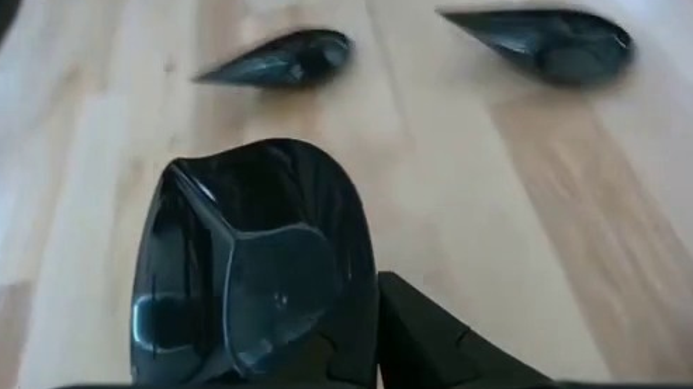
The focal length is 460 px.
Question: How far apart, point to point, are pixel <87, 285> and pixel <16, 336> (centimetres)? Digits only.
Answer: 4.7

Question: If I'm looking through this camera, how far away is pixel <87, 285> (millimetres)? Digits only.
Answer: 246

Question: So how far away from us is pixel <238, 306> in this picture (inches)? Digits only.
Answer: 5.2

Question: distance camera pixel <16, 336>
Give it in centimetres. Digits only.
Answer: 24.0

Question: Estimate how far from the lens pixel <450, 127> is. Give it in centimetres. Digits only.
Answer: 24.5

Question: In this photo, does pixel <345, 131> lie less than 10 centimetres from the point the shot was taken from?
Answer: no

